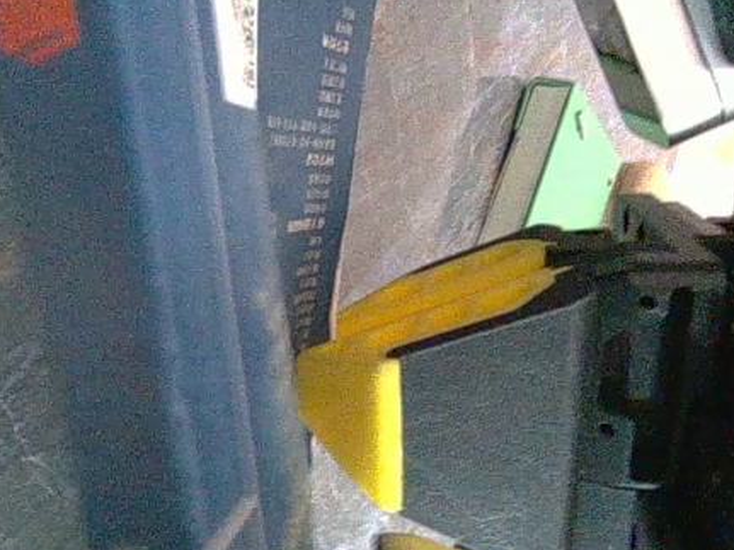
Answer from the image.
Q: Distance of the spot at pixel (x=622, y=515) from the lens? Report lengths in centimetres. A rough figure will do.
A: 13 centimetres
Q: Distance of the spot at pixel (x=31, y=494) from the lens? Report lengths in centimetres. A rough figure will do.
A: 11 centimetres
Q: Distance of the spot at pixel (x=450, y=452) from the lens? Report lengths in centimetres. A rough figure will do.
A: 13 centimetres
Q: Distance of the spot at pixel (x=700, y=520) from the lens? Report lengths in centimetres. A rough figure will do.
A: 12 centimetres
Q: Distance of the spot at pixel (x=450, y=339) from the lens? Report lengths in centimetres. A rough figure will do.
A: 12 centimetres
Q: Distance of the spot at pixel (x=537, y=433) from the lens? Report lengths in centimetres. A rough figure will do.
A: 13 centimetres
